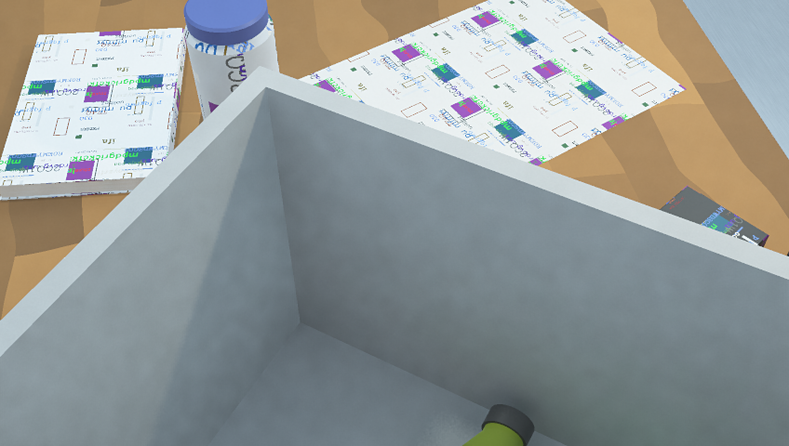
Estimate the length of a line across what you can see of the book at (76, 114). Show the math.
Actual span ≈ 14.0 cm
Endpoints: (13, 118), (178, 109)
Apparent span = sqrt((178 - 13)^2 + (118 - 109)^2) = 165 px
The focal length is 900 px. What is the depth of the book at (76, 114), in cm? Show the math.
Distance from the camera = focal length * actual span / apparent span = 900 * 14.0 / 165 = 76.4 cm
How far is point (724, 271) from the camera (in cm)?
40.6
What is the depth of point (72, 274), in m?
0.394
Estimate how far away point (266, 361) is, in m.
0.613
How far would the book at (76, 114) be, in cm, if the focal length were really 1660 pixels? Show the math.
Distance from the camera = focal length * actual span / apparent span = 1660 * 14.0 / 165 = 140.8 cm
